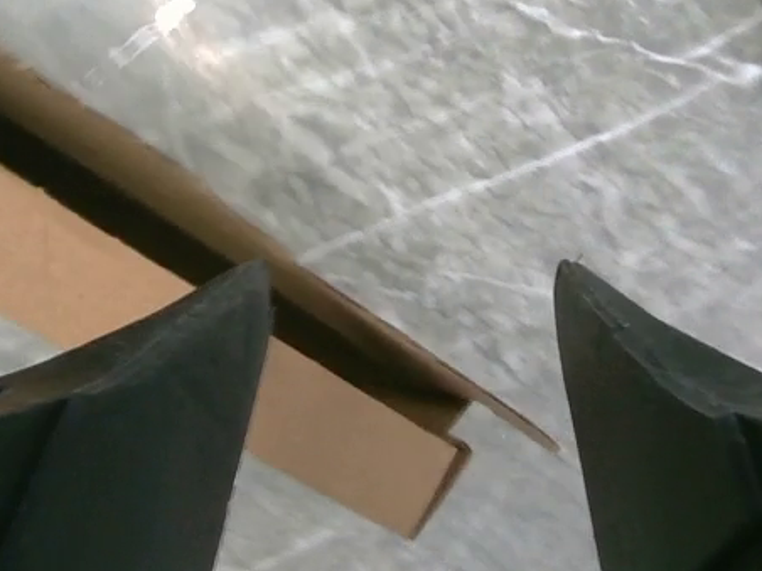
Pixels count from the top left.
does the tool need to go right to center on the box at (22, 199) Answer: no
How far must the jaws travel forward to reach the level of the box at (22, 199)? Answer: It's 1.5 centimeters.
